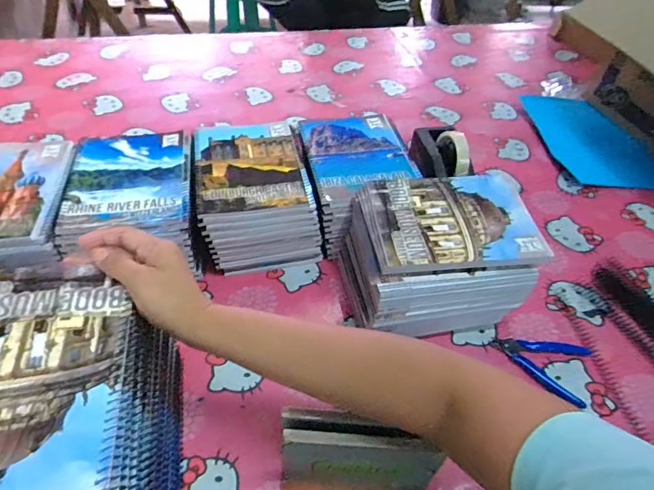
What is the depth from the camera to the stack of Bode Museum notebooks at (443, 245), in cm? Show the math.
Opposite edges: (336, 257), (552, 257)
True size parallel to the image plane ≈ 28.7 cm
Size in the image = 552 - 336 = 216 px
Focal length ≈ 440 px
Depth = focal length · true size / size in the image = 440 · 28.7 / 216 = 58.5 cm
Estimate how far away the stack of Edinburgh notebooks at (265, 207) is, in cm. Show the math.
Opposite edges: (257, 124), (257, 270)
True size parallel to the image plane ≈ 22.4 cm
Size in the image = 270 - 124 = 146 px
Depth = focal length · true size / size in the image = 440 · 22.4 / 146 = 67.5 cm
